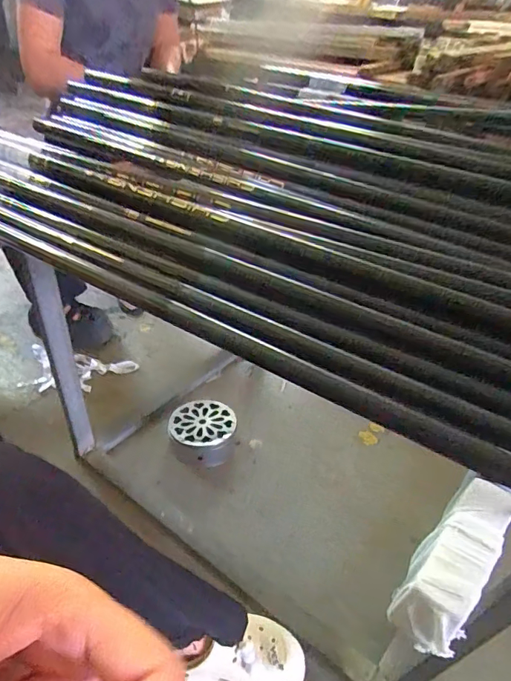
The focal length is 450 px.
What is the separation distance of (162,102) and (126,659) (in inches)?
28.16

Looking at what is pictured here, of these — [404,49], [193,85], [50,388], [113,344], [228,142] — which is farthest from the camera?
[404,49]

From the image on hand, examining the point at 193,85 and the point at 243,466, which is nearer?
the point at 193,85

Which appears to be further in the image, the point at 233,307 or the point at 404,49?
the point at 404,49

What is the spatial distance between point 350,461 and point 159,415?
0.415m

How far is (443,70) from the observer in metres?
1.503

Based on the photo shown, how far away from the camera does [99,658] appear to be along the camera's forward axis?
11.0 centimetres

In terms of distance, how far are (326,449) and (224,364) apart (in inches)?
12.75

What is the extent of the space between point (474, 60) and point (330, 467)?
114.9cm

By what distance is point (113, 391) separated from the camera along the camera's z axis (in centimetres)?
106.5

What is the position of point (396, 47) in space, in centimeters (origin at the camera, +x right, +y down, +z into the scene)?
(40.8, -86.2, 171.7)

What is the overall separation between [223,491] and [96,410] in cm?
38.9

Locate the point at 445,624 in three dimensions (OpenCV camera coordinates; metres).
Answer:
(0.077, 0.115, 0.172)

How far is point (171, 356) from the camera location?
1.142 metres

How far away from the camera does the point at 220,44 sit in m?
2.077

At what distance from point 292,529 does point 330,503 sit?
0.095 m

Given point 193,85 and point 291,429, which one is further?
point 291,429

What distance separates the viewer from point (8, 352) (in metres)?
1.094

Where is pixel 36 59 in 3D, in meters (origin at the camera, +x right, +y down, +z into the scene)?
(-0.479, -0.584, 1.058)

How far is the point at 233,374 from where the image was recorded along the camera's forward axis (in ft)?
3.531

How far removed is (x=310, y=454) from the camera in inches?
36.16

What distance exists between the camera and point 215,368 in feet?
3.595

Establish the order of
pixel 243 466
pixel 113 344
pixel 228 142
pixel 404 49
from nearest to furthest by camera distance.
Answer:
pixel 228 142, pixel 243 466, pixel 113 344, pixel 404 49
